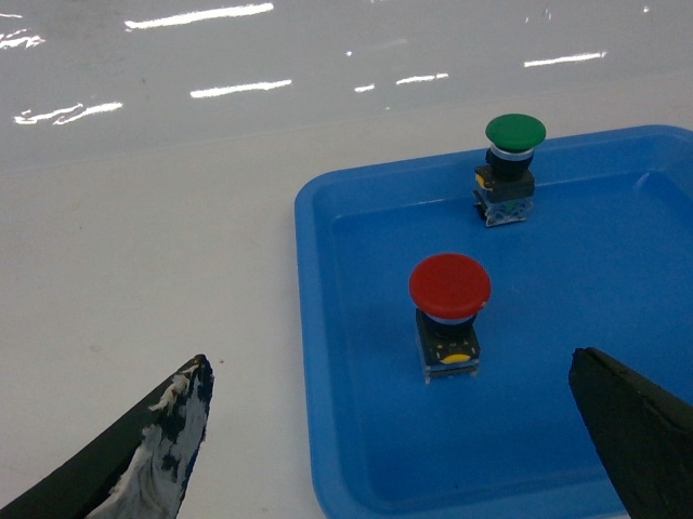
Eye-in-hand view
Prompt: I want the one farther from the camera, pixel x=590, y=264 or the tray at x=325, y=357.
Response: Pixel x=590, y=264

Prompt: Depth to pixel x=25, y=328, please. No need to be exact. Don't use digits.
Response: Thirty-one centimetres

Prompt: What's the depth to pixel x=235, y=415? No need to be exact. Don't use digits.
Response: Twenty-five centimetres

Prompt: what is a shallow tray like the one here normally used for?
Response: holding or carrying small items

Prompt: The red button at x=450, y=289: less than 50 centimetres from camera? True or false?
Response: True

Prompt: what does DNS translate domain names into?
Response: IP addresses

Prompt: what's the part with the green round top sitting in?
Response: It's sitting in the blue tray.

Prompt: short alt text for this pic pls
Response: Gripper over two push buttons in a tray

